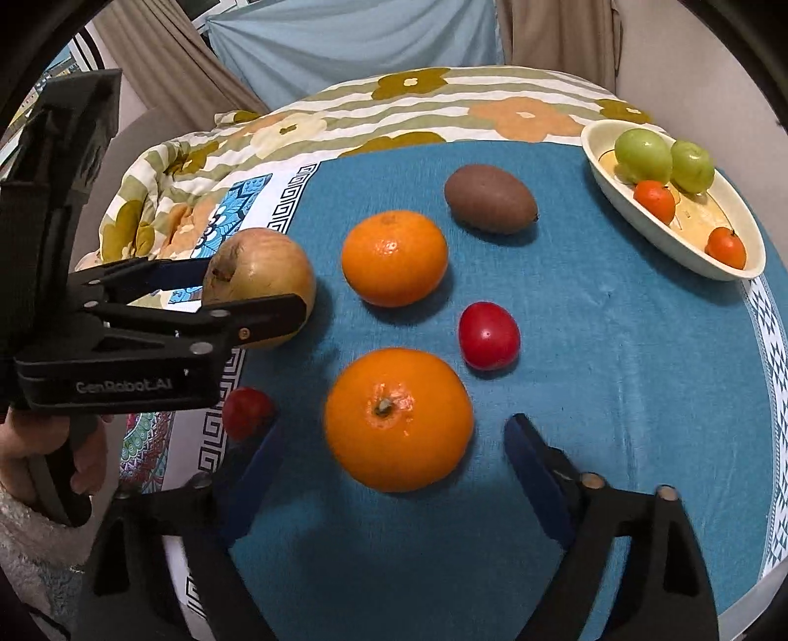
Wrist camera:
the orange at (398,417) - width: 57 mm
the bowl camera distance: 182 mm
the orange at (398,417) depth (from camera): 101 mm
